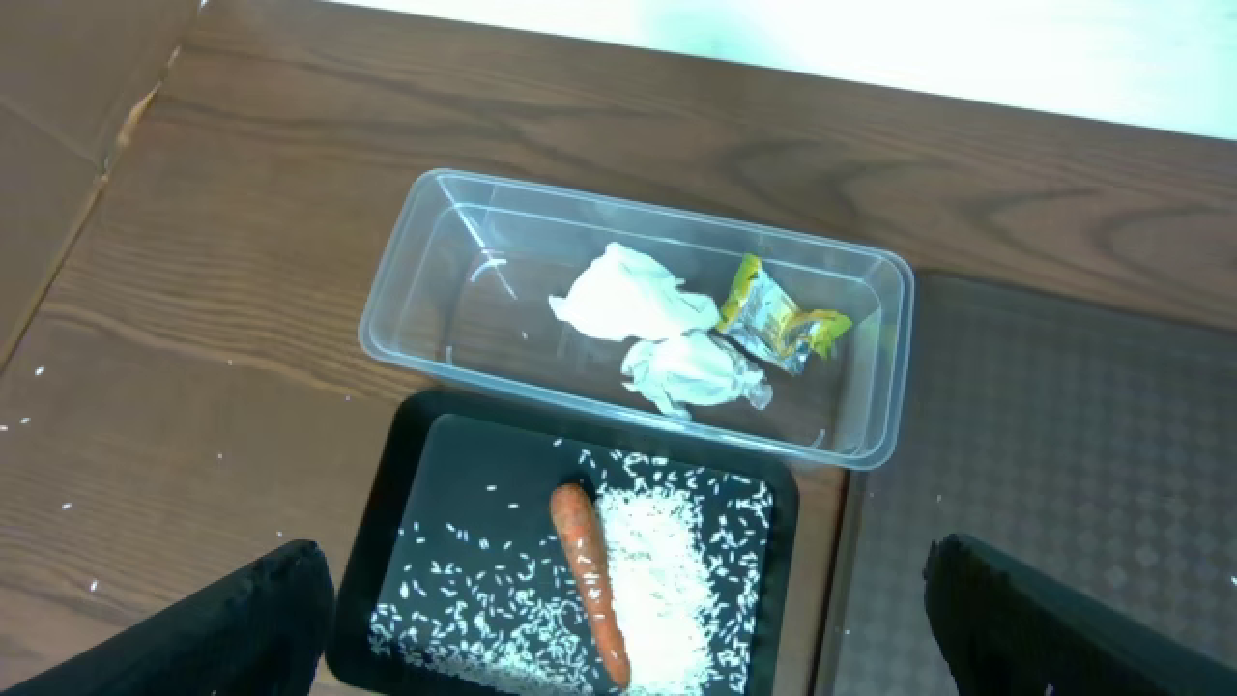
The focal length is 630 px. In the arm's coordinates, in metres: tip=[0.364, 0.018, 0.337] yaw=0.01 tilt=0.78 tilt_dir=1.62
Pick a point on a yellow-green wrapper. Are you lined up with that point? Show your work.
Yellow-green wrapper: at (785, 323)
Where the gripper would land if it went straight down: (637, 563)
Offset right in the picture: about 0.101 m
Offset up in the picture: about 0.158 m
Picture right, in the arm's axes = (cos(yaw), sin(yaw)) = (cos(0.01), sin(0.01)) = (1.000, 0.010)
Picture up, in the arm's axes = (-sin(yaw), cos(yaw)) = (-0.010, 1.000)
Move = offset right * picture right + offset up * picture up = 0.101 * (1.000, 0.010) + 0.158 * (-0.010, 1.000) = (0.099, 0.159) m
Target = tip + move = (0.364, 0.018) + (0.099, 0.159) = (0.463, 0.177) m
Distance to move = sqrt(0.099^2 + 0.159^2) = 0.187 m
Lined up (within 0.02 m)? 0.187 >= 0.02, so no
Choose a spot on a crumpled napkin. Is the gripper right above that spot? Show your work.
Crumpled napkin: at (623, 292)
Where the gripper would land if it went straight down: (637, 563)
Offset right in the picture: about -0.010 m
Offset up in the picture: about 0.170 m
Picture right, in the arm's axes = (cos(yaw), sin(yaw)) = (cos(0.01), sin(0.01)) = (1.000, 0.010)
Picture up, in the arm's axes = (-sin(yaw), cos(yaw)) = (-0.010, 1.000)
Move = offset right * picture right + offset up * picture up = -0.010 * (1.000, 0.010) + 0.170 * (-0.010, 1.000) = (-0.012, 0.170) m
Target = tip + move = (0.364, 0.018) + (-0.012, 0.170) = (0.352, 0.188) m
Distance to move = sqrt((-0.012)^2 + 0.170^2) = 0.170 m
Lined up (within 0.02 m)? 0.170 >= 0.02, so no
